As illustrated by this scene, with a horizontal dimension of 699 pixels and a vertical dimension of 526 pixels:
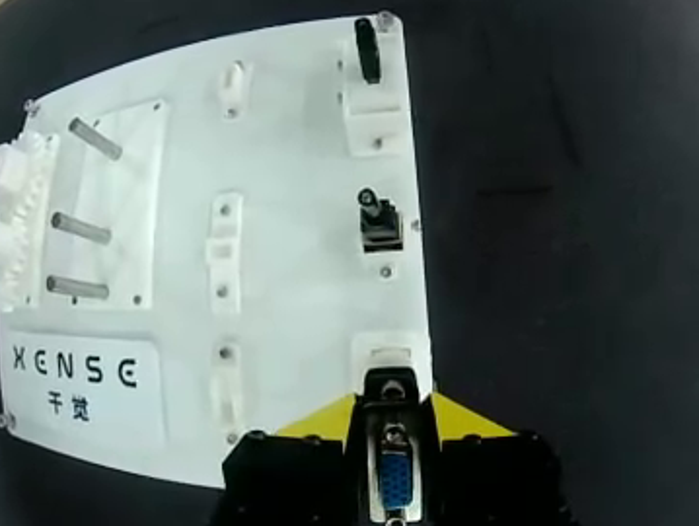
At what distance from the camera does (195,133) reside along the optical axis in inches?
8.33

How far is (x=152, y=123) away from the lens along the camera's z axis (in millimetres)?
212

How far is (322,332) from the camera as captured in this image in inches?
7.28

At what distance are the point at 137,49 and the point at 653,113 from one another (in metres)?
0.348

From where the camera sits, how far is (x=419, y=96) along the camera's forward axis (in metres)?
0.205

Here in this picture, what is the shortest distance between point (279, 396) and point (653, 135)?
0.247m

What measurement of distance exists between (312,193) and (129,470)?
18.5 cm

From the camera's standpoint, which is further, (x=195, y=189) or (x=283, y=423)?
(x=195, y=189)

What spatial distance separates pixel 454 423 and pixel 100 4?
40.5 centimetres

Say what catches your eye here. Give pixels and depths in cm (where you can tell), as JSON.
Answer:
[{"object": "black table", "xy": [629, 187], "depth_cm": 18.1}, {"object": "multi-pin plug", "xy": [392, 484], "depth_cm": 10.0}, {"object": "white socket", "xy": [390, 363]}]

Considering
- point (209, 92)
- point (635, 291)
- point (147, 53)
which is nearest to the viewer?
point (635, 291)

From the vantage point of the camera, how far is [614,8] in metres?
0.198

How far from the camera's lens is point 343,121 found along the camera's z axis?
0.199m

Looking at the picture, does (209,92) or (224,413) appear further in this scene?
(209,92)

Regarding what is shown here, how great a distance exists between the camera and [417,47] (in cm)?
21.0

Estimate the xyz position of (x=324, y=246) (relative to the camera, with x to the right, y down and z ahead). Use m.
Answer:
(-0.012, -0.008, 0.191)

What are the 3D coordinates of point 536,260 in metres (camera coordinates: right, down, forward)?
(0.089, -0.001, 0.183)

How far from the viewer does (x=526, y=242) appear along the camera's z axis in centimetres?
18.5
